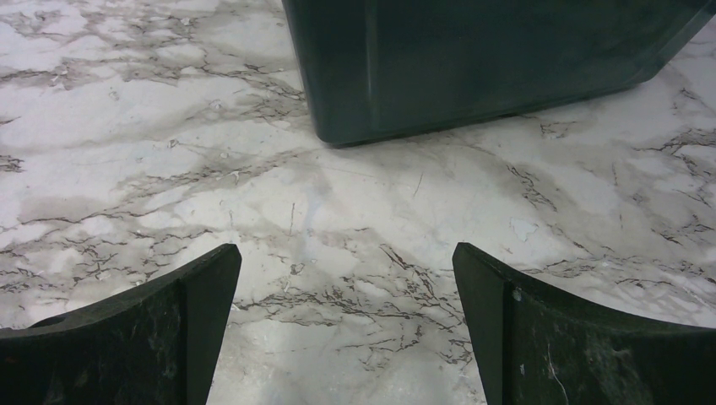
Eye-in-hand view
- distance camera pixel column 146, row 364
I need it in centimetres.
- ~8.3 centimetres.
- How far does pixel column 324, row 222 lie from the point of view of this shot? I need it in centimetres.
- ~22.7 centimetres.
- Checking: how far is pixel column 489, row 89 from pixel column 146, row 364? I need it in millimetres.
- ~221 millimetres.
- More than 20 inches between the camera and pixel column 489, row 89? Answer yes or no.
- No.
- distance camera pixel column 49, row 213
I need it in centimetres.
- ~23.4 centimetres.
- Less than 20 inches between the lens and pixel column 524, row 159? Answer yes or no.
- Yes.
